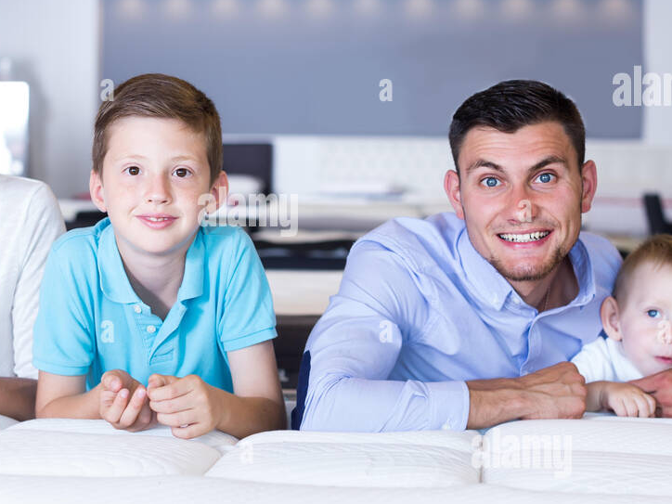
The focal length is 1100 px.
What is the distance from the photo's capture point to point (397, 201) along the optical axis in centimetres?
693

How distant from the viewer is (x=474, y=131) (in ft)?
5.25

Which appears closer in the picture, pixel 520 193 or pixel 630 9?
pixel 520 193

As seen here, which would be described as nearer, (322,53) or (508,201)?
(508,201)

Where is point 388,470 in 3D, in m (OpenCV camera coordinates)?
(0.05, 0.20, 1.03)

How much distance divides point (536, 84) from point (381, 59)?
6391 millimetres

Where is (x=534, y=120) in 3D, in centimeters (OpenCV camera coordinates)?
(28, -18, 156)

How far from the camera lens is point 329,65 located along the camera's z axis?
314 inches

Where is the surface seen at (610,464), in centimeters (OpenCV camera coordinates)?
(26, 20, 105)

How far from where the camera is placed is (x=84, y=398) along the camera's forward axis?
4.44 feet

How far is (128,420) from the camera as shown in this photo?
1237 millimetres

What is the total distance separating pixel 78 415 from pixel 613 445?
0.64 meters

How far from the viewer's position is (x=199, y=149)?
145 cm

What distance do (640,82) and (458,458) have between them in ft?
23.5

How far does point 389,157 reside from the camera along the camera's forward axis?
7.97m

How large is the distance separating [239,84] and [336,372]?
22.2 ft

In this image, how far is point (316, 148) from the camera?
798 cm

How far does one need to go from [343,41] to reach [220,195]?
6586 mm

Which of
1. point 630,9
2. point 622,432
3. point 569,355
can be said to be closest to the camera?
point 622,432

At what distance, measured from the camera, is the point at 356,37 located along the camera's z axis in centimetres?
794

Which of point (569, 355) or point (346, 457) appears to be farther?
point (569, 355)

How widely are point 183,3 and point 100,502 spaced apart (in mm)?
7441

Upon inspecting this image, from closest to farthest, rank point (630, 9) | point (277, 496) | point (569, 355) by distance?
1. point (277, 496)
2. point (569, 355)
3. point (630, 9)
